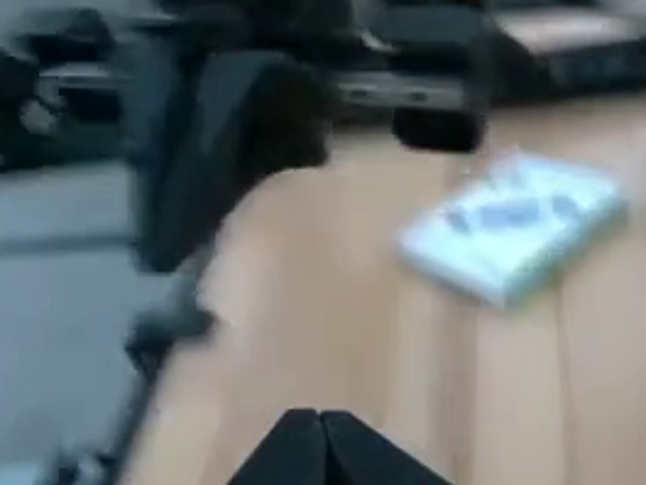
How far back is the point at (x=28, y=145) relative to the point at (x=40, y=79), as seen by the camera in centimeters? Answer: 40.7 cm.
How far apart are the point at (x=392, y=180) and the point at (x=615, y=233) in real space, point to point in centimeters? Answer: 16.7 cm.
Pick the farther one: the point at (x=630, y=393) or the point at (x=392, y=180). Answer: The point at (x=392, y=180).
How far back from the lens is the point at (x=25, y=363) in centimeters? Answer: 189.4 cm.
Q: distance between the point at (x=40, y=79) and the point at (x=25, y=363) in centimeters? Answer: 172.0 cm.
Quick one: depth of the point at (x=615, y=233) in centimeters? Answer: 49.9 cm.
